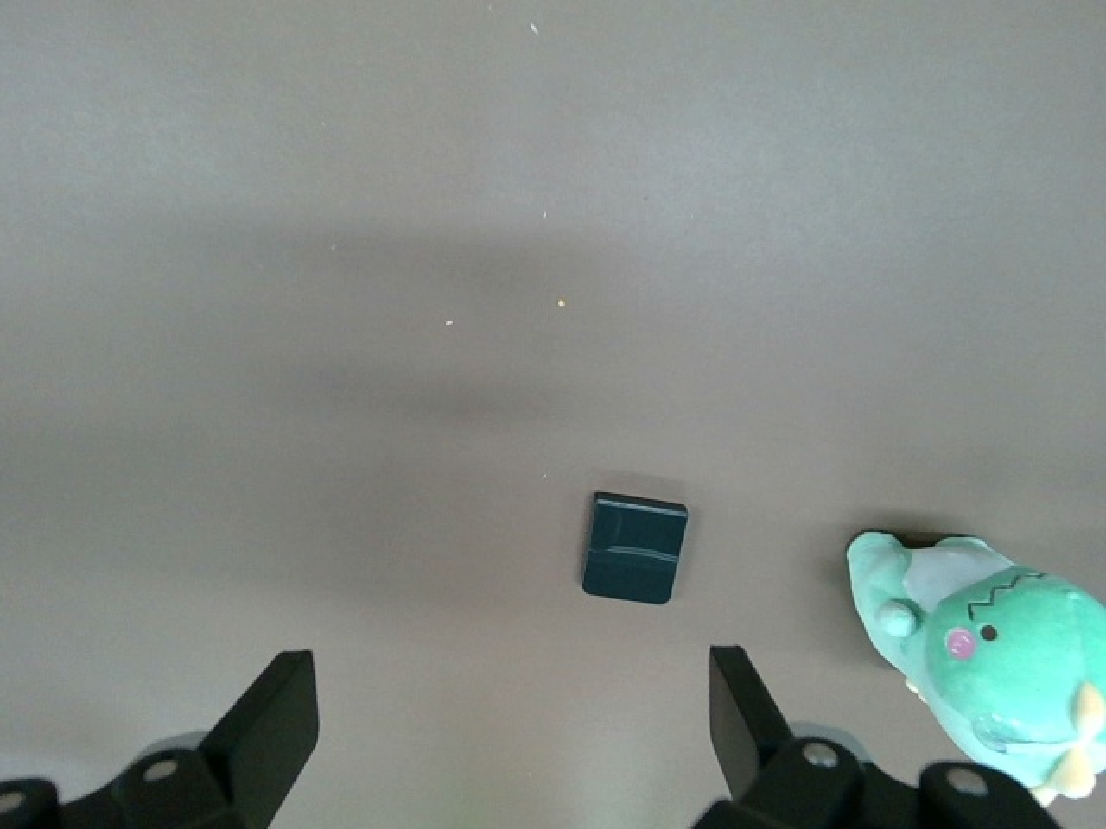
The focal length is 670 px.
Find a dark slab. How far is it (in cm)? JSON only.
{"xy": [636, 550], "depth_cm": 52.2}
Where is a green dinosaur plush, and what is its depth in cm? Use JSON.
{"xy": [985, 667], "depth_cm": 36.4}
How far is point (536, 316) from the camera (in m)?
0.48
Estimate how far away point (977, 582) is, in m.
0.40
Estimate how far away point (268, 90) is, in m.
0.45
